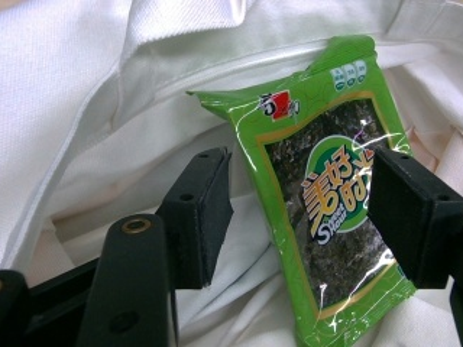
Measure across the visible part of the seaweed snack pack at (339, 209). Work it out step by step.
Physical span ≈ 13.1 cm
Edges: (287, 76), (382, 316)
Span in the image = √((382 - 287)² + (316 - 76)²) = 258 px
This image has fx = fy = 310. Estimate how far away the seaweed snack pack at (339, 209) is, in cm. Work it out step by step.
Depth = focal length · physical span / span in the image = 310 · 13.1 / 258 = 15.7 cm
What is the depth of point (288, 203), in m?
0.143
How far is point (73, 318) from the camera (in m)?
0.063
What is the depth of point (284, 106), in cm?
14.0
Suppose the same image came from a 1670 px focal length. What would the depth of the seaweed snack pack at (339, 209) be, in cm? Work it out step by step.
Depth = focal length · physical span / span in the image = 1670 · 13.1 / 258 = 84.8 cm
